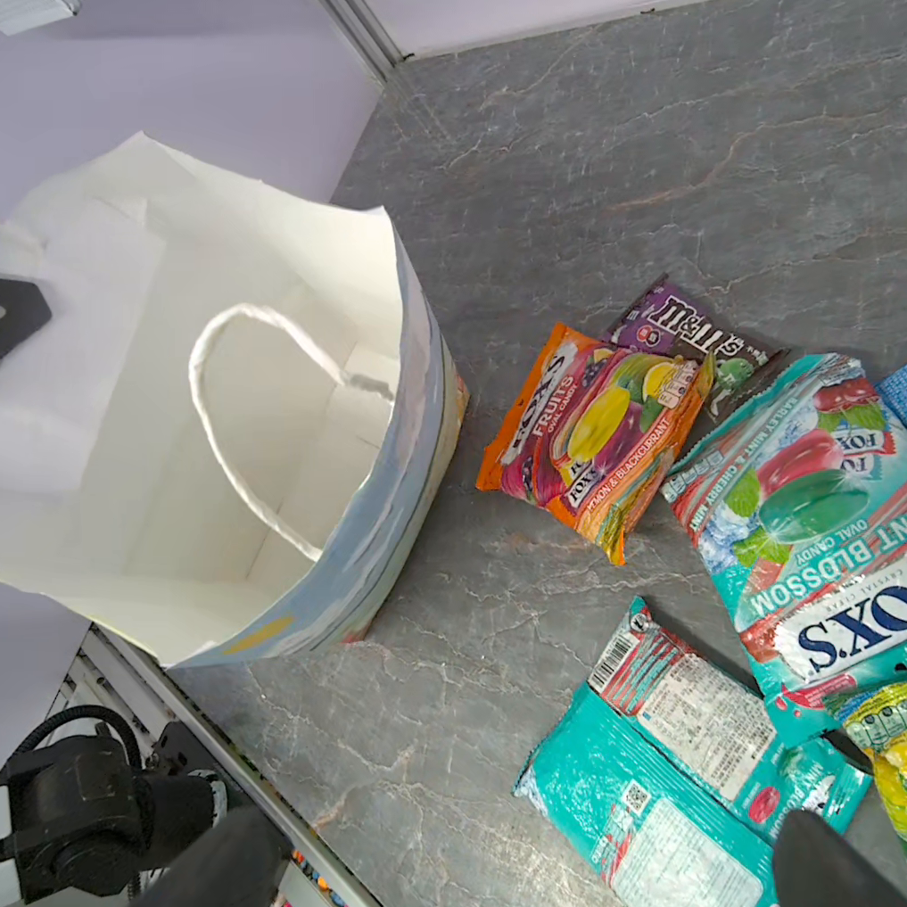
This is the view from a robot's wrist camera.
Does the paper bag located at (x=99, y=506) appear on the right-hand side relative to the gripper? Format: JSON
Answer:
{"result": false}
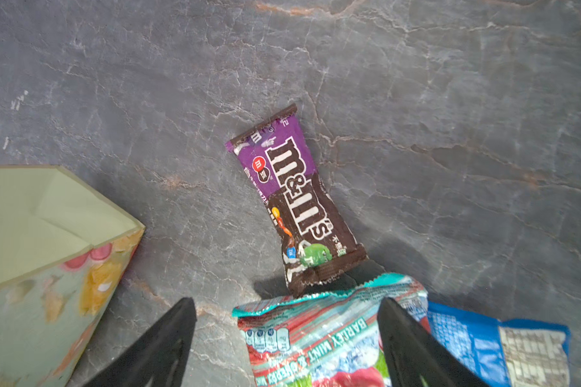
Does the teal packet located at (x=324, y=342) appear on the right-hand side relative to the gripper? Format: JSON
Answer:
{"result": true}
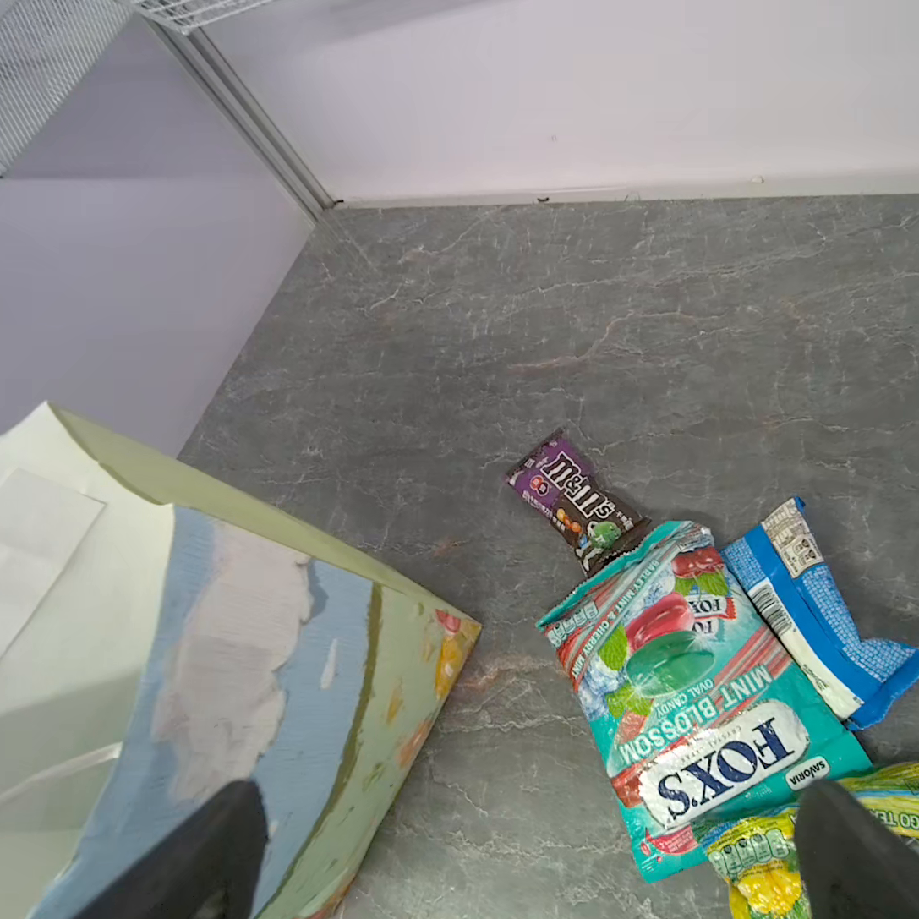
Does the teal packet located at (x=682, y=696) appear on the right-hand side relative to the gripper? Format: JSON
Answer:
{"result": true}
